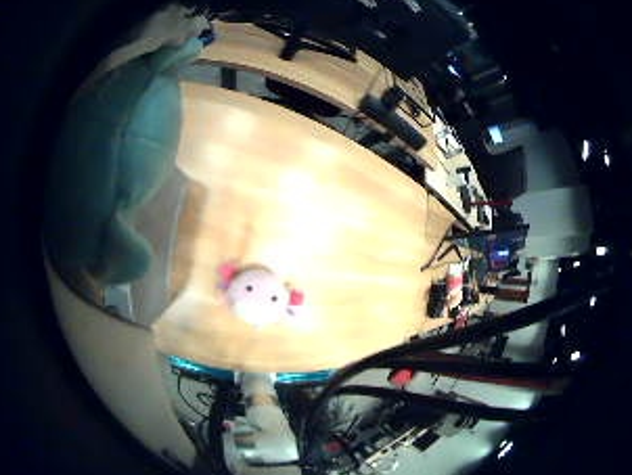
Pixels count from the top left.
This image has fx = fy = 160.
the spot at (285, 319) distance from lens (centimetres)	38.2
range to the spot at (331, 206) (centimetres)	42.5
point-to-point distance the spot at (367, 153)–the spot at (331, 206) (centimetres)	24.6
